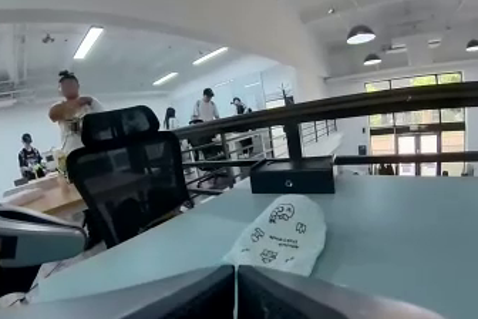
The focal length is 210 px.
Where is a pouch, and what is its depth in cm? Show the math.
Location: (282, 232)
Opposite edges: (247, 227), (324, 239)
Span in the image = √((324 − 247)² + (239 − 227)²) = 78 px
Physical span ≈ 13.8 cm
Distance = focal length × physical span ÷ span in the image = 210 × 13.8 ÷ 78 = 37.2 cm
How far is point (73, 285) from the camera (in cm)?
31.4
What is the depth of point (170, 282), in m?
0.081
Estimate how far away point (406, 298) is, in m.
0.190
